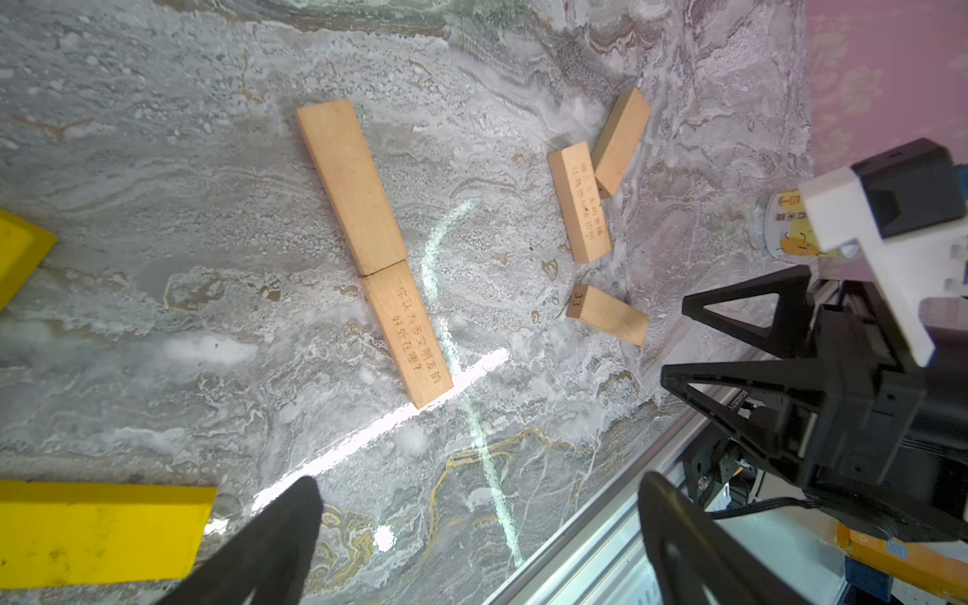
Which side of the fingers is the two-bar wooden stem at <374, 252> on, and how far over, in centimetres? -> left by 5.3 centimetres
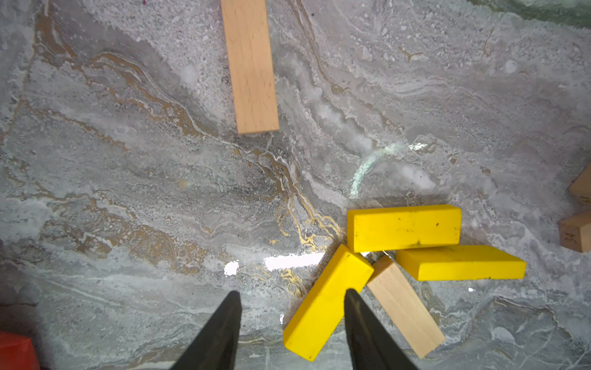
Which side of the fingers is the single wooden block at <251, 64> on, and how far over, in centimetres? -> left by 2.8 centimetres
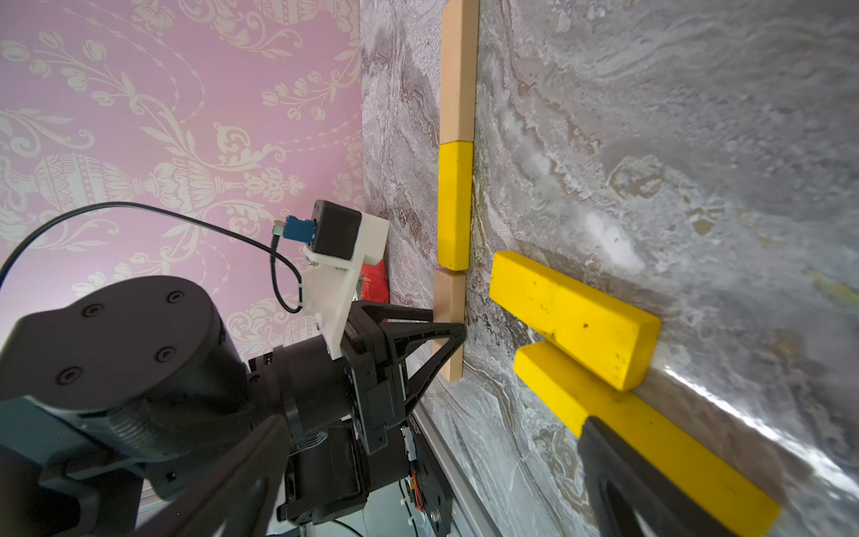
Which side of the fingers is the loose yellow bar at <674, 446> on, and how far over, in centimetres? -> right by 8.8 centimetres
